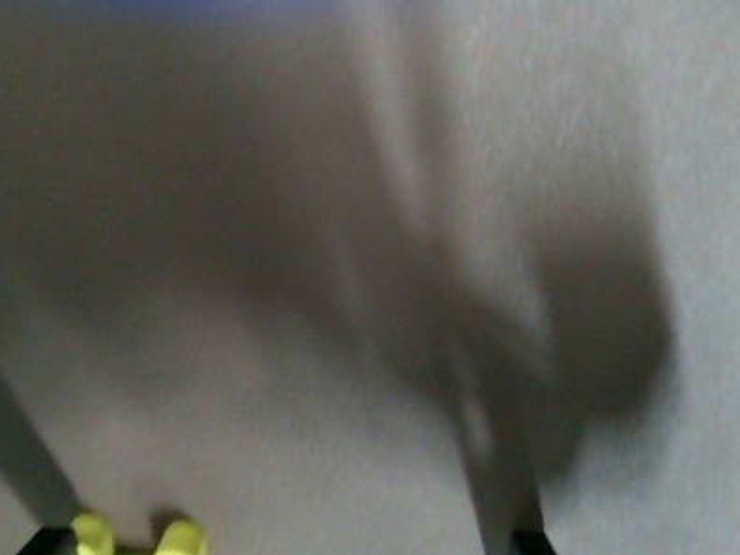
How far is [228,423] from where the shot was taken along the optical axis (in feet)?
0.43

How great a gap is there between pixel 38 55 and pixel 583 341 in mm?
94

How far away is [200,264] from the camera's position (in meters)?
0.12

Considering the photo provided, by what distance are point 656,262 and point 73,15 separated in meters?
0.09

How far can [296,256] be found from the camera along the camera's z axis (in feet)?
0.38

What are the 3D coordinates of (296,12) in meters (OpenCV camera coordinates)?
(-0.010, -0.036, 0.098)

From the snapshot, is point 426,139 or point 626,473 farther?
point 626,473

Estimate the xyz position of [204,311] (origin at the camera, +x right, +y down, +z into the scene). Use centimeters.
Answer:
(-2.8, 0.6, 12.1)

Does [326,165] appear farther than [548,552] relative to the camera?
No

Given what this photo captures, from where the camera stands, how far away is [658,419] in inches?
4.99

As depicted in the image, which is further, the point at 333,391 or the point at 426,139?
the point at 333,391

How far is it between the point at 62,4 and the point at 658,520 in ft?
0.44

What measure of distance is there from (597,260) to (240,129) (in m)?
0.06

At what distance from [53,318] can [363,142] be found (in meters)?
0.06

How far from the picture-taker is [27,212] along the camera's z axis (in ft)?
0.37

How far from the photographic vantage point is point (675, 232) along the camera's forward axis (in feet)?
0.36

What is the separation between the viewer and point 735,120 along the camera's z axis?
4.01 inches

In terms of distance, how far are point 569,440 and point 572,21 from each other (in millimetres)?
72

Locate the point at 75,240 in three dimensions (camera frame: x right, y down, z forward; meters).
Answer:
(-0.048, -0.006, 0.116)

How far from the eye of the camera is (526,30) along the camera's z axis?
3.84 inches

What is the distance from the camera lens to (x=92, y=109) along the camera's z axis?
105 millimetres
